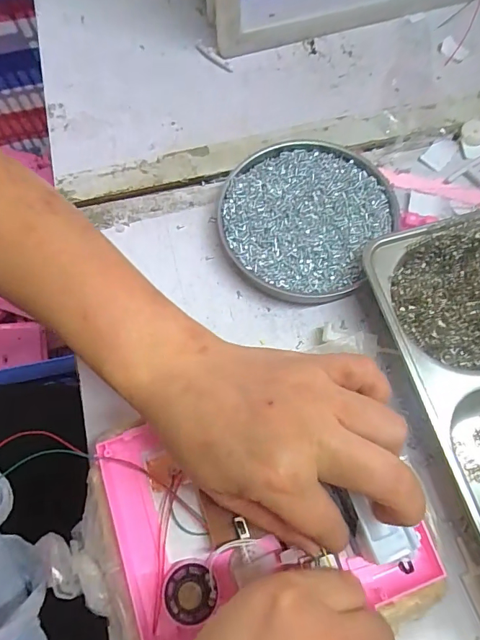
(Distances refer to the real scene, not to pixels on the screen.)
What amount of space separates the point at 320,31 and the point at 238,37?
84 mm

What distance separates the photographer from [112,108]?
1.257 ft

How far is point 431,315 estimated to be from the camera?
0.283 m

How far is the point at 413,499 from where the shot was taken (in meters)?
0.179

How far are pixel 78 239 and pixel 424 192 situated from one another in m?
0.277

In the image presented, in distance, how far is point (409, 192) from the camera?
352 mm

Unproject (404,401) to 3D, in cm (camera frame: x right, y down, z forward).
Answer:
(11.5, 5.7, 30.1)

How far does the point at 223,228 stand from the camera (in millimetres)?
327

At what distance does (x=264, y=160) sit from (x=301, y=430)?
0.240 metres

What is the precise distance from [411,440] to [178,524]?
0.531 feet

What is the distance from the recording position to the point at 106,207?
358 mm

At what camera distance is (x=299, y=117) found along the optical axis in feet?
1.239

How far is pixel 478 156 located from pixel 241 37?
9.21 inches

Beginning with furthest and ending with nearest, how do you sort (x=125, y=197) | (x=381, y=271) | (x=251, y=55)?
1. (x=251, y=55)
2. (x=125, y=197)
3. (x=381, y=271)

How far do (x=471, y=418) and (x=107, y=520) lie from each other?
0.787ft

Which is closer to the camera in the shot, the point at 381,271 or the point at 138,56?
the point at 381,271

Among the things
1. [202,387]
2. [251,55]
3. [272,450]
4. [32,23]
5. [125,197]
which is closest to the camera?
[272,450]

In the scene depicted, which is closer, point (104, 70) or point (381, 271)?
point (381, 271)

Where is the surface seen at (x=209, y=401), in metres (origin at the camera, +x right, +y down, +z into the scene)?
(-0.014, 0.038, 0.202)

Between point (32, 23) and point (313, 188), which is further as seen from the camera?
point (32, 23)

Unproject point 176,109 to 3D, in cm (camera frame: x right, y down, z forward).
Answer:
(-5.6, -18.5, 37.9)

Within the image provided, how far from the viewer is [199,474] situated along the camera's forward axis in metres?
0.201

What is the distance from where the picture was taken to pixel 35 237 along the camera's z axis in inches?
9.29
